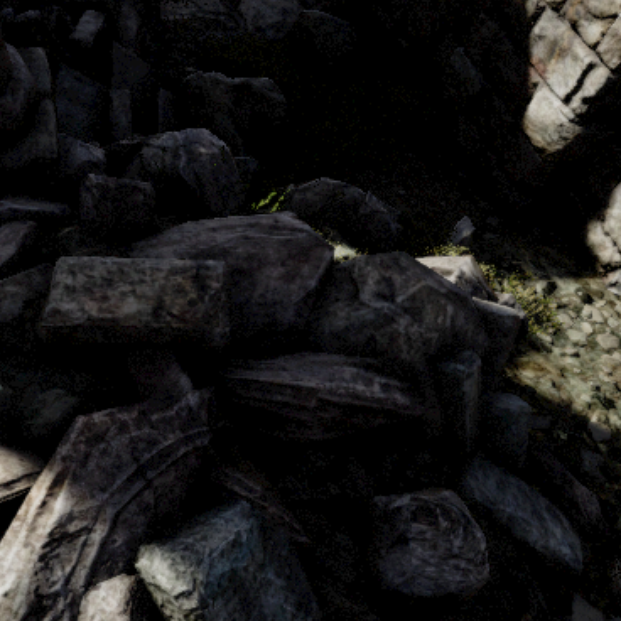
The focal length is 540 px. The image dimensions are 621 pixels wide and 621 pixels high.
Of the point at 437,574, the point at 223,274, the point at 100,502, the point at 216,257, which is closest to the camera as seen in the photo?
the point at 100,502

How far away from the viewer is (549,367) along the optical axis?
331 cm

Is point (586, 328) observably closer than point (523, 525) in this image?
No

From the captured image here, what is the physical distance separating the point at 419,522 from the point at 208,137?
2312 millimetres

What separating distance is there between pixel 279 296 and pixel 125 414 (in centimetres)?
95

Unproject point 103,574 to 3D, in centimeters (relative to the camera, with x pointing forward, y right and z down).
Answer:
(150, -60, 77)

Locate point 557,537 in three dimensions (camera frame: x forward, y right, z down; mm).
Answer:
(2393, 1034, 965)

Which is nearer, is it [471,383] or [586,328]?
[471,383]

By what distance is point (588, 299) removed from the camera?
386 centimetres

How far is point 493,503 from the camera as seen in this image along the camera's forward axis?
7.60 ft

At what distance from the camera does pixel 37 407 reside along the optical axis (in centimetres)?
175

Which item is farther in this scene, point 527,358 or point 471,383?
point 527,358

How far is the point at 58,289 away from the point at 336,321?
1130 millimetres

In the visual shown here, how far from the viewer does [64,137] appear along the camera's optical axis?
2840mm

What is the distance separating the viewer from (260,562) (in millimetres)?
1583

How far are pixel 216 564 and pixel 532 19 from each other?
3954 mm

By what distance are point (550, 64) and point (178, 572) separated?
381 cm

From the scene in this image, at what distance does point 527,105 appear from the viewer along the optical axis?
157 inches

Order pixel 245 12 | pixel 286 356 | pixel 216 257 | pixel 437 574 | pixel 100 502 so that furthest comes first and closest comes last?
pixel 245 12 > pixel 216 257 > pixel 286 356 > pixel 437 574 > pixel 100 502

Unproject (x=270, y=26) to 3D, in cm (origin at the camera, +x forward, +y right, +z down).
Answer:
(599, -46, -313)

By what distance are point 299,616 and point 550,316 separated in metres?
2.63

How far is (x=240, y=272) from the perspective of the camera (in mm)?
2287

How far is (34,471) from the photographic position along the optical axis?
5.06 feet
